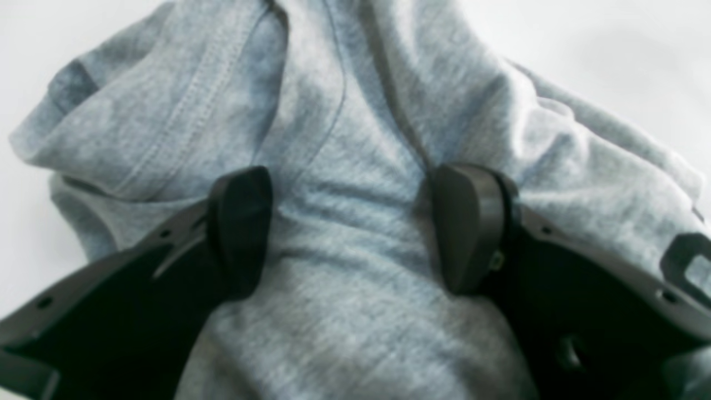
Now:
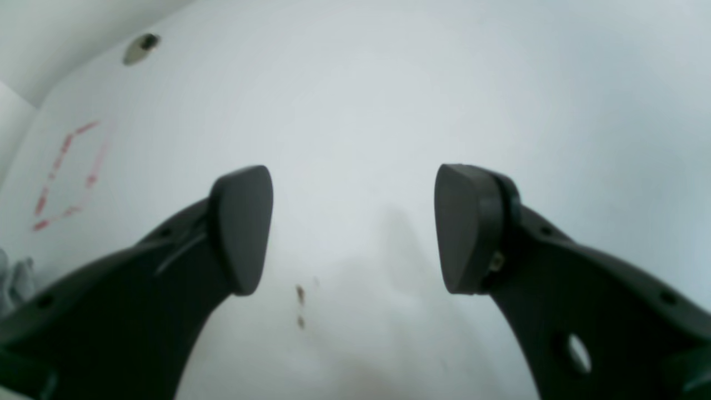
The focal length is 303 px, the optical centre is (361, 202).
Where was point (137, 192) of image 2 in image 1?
out of view
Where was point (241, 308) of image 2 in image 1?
out of view
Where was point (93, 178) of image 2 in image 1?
out of view
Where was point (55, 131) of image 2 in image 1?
out of view
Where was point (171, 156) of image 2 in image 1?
out of view
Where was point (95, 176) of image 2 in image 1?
out of view
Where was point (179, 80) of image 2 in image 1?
out of view
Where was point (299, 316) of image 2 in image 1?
out of view
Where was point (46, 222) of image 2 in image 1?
out of view
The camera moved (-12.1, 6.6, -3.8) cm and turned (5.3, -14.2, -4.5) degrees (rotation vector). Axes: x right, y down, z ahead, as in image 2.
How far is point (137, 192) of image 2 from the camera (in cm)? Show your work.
Same point in image 1: out of view, so can't triangulate
Depth by eye ~ 26.1 cm
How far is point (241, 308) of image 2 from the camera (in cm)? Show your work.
Same point in image 1: out of view, so can't triangulate
Depth by eye ~ 18.3 cm
